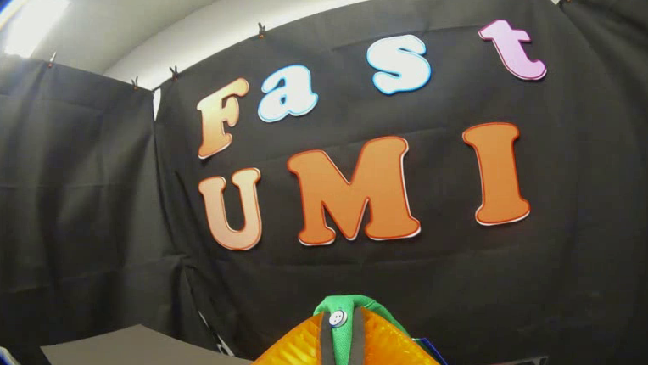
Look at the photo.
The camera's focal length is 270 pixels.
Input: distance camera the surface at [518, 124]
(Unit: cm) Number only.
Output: 61.9
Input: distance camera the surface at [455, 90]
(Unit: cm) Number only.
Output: 70.3
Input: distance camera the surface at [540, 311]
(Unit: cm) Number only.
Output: 50.9
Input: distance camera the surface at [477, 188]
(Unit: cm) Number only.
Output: 65.3
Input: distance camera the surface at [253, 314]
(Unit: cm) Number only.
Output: 91.2
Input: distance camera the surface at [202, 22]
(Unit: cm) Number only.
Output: 125.6
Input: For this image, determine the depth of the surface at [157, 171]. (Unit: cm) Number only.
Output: 107.2
